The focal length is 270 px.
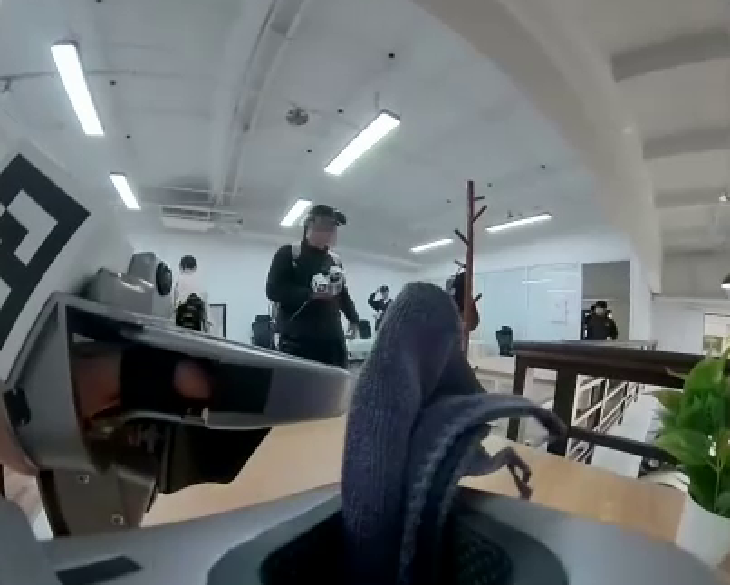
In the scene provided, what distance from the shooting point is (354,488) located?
0.07 metres

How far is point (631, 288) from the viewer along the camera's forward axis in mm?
3434

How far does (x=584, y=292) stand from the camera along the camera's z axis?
4094 mm

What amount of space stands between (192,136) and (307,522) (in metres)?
4.61

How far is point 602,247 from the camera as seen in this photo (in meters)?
3.85

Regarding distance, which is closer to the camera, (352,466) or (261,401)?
(352,466)

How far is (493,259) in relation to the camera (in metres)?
5.53

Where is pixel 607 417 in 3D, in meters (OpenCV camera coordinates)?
(1.900, 0.899, 1.525)

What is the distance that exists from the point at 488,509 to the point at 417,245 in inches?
266.34

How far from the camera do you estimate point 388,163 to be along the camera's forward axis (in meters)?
4.42

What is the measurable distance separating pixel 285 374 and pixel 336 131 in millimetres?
4207

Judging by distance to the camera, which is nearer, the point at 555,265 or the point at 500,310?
the point at 555,265

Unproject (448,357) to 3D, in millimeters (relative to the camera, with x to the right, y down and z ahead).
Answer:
(29, 22, 92)

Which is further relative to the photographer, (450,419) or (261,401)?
(261,401)

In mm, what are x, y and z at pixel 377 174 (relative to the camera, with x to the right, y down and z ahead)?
(197, -2043, 4722)

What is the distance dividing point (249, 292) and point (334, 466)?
5.50 m

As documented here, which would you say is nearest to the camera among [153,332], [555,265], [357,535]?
[357,535]

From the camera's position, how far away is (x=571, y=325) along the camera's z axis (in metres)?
4.12

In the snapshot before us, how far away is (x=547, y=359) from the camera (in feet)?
2.15

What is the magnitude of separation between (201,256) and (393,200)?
3.93 meters

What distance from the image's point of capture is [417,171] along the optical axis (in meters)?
4.58

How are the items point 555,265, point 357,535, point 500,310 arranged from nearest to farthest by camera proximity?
point 357,535 → point 555,265 → point 500,310

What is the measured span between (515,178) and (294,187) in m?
3.93
